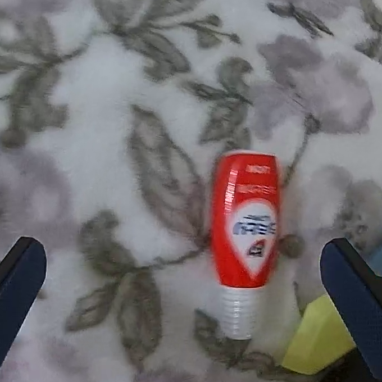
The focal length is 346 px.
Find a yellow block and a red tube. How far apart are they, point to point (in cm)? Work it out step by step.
Yellow block: at (317, 331), depth ≈ 12.6 cm
Red tube: at (244, 236), depth ≈ 12.2 cm
Gap across the image ≈ 6.0 cm
Depth gap = 12.6 - 12.2 = 0.4 cm
Straight-line distance = sqrt(gap across the image^2 + depth gap^2) = sqrt(6.0^2 + 0.4^2) = 6.0 cm
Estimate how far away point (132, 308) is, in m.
0.128
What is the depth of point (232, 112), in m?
0.150
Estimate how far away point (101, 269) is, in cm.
12.9
